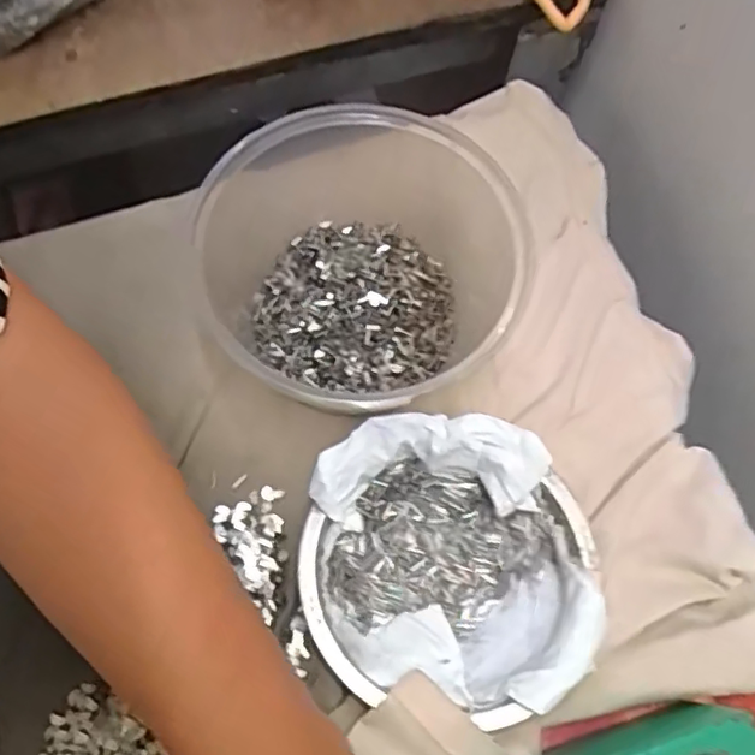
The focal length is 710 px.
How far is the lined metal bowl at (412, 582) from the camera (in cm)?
30.6
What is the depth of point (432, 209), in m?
0.295
